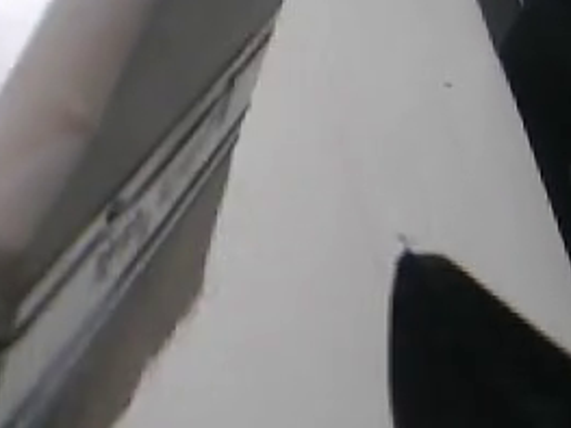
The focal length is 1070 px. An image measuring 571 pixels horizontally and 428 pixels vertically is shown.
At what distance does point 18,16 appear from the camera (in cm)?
36.2

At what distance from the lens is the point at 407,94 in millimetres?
410

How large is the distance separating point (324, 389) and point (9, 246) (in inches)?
9.32

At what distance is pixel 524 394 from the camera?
92mm

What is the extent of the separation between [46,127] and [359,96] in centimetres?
32.0

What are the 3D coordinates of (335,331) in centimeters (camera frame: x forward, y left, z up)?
(32.7, -1.4, -3.4)

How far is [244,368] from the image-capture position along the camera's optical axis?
1.008ft

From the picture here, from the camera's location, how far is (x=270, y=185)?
0.355 metres

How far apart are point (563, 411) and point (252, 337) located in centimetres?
22.8

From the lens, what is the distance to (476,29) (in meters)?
0.453

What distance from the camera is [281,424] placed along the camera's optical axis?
300 mm

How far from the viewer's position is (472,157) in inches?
15.69

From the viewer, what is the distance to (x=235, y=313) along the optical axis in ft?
1.043

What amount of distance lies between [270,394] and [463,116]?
155mm

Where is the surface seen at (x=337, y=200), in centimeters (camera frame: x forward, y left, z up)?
(36.1, -1.7, 0.5)

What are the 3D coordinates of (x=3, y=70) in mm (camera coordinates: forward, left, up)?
(346, 94, 47)

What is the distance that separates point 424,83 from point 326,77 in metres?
0.041

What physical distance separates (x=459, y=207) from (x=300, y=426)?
0.367 ft
